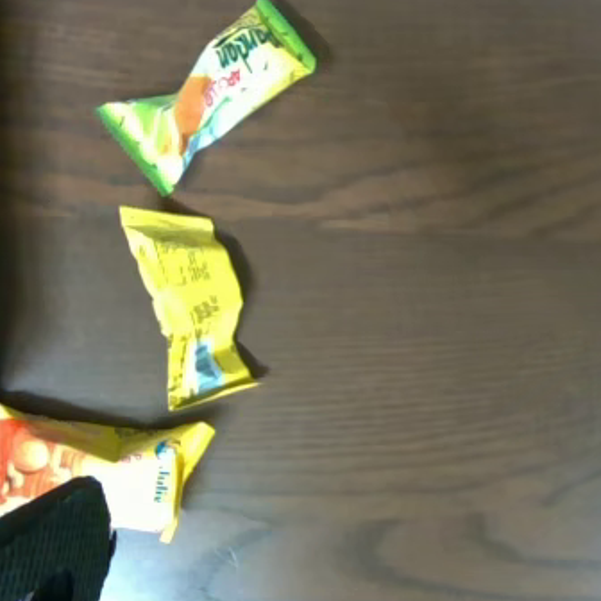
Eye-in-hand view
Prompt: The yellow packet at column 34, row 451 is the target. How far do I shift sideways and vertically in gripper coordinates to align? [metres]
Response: left by 0.173, down by 0.114

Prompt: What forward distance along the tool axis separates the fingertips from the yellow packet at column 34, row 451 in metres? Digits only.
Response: 0.158

